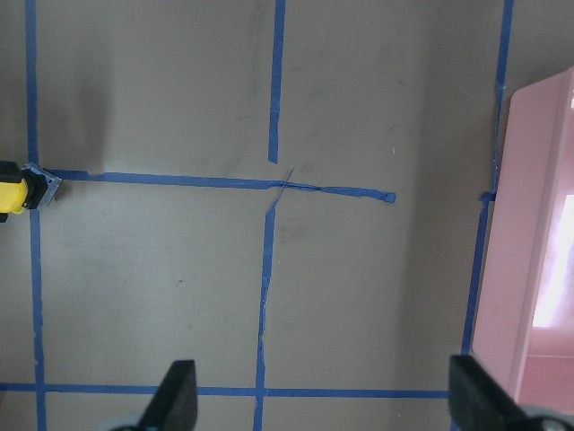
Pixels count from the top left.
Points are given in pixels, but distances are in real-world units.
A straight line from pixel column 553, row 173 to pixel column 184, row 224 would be 35.1 cm long.
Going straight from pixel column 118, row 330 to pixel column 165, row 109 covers 24.3 cm.
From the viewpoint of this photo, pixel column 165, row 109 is 41.9 cm away.
